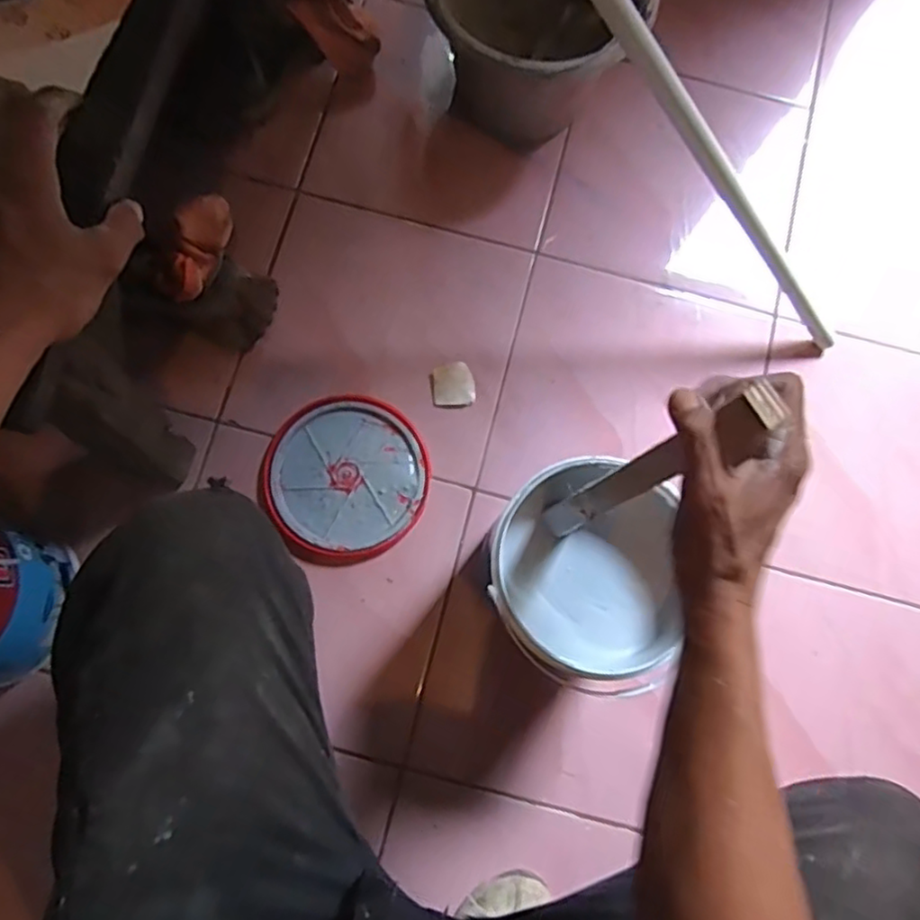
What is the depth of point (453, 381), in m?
0.752
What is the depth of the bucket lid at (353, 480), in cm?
72.4
